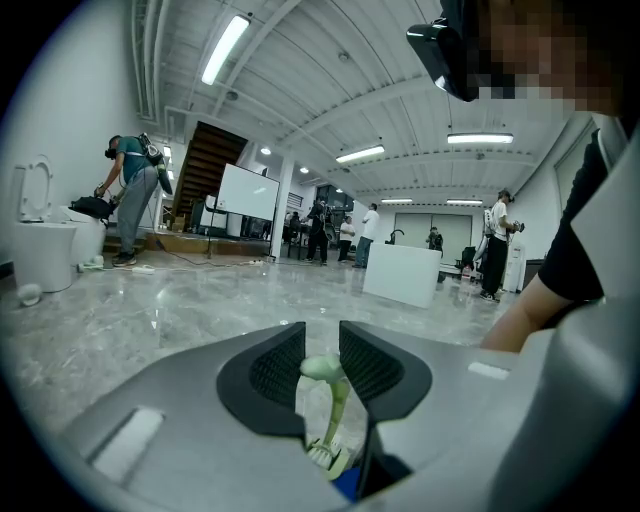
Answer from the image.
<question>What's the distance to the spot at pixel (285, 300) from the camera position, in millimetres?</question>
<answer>approx. 1096 mm</answer>
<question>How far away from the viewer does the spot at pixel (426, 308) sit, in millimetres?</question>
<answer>approx. 1221 mm</answer>
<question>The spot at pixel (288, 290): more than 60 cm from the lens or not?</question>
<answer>yes</answer>
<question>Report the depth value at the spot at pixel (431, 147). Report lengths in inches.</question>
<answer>approx. 94.2 in</answer>
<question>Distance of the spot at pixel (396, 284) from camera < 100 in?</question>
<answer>yes</answer>
